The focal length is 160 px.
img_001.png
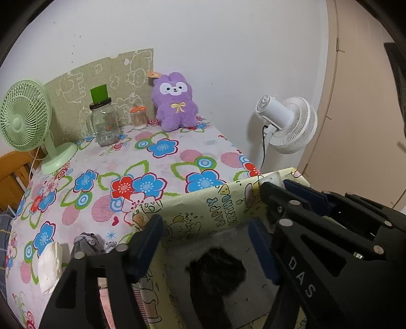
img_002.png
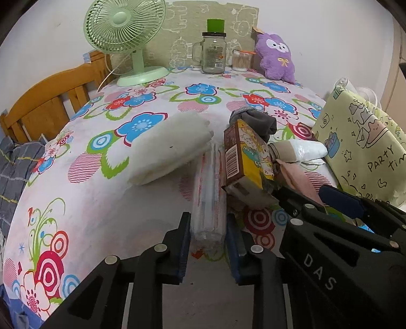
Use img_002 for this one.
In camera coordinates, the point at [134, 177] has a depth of 14.5 cm.
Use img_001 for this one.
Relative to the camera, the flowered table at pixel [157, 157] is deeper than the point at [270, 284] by 21.1 cm.
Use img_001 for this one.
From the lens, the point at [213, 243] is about 19.3 cm away.
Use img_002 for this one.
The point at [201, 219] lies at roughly 9.9 cm from the camera.
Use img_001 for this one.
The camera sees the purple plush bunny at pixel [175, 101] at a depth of 43.3 cm.
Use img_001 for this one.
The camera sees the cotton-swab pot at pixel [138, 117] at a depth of 45.9 cm.
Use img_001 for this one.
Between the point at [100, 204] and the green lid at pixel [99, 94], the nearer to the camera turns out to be the point at [100, 204].
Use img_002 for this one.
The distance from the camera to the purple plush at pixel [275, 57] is 42.5 cm.
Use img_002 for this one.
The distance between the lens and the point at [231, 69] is 52.8 cm.
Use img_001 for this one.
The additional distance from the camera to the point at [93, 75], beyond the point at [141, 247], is 27.7 cm.
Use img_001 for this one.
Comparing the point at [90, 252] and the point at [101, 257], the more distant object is the point at [90, 252].
